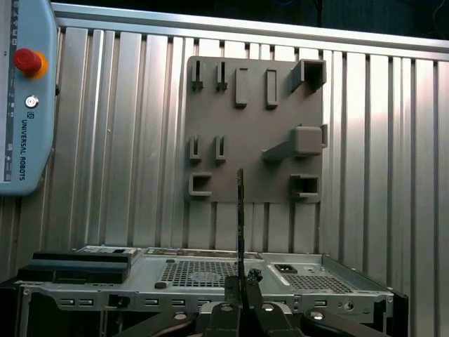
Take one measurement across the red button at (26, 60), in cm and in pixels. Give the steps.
Actual size ≈ 2.9 cm
Opposite edges: (18, 69), (35, 53)
Size in the image = √((35 − 18)² + (69 − 53)²) = 23 px
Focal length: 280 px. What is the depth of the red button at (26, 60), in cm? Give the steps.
Distance from the camera = focal length × actual size ÷ size in the image = 280 × 2.9 ÷ 23 = 35.3 cm
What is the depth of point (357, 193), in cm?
43.2
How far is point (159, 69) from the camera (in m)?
0.416
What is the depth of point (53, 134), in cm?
40.1
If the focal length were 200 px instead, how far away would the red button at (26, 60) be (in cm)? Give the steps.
Distance from the camera = focal length × actual size ÷ size in the image = 200 × 2.9 ÷ 23 = 25.2 cm
